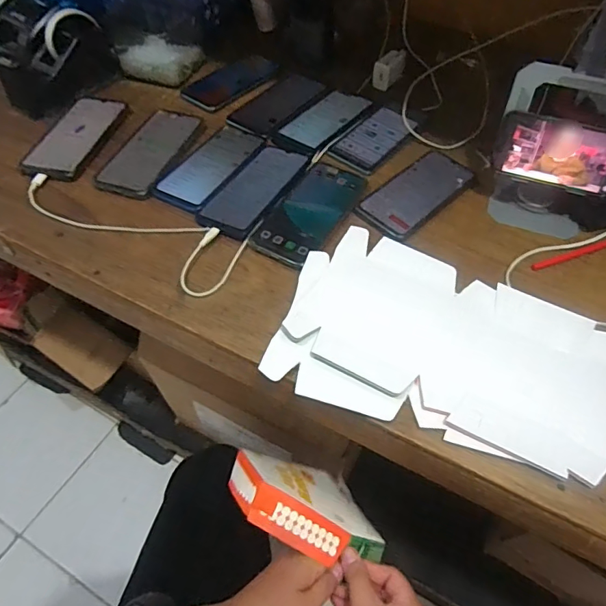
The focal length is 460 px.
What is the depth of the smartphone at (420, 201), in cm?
61.1
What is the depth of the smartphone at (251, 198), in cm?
59.8
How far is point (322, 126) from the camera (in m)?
0.681
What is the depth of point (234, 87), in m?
0.755
